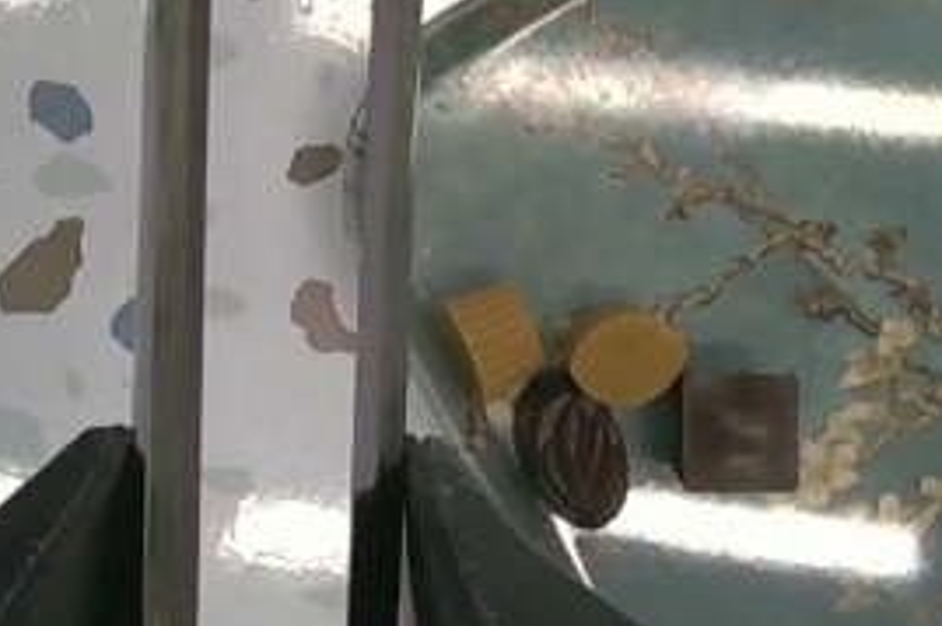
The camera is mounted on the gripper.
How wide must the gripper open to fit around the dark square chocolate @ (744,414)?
2.6 cm
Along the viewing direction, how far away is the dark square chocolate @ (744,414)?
The depth is 30.3 cm.
